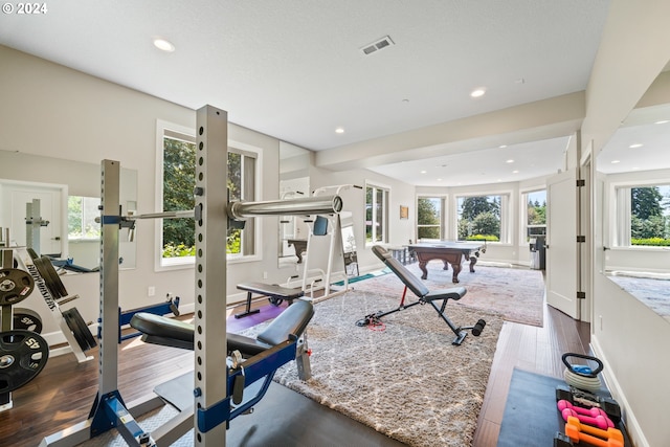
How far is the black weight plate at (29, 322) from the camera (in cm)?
227.7
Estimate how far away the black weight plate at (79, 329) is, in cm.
229.1
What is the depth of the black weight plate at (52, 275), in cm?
221.5
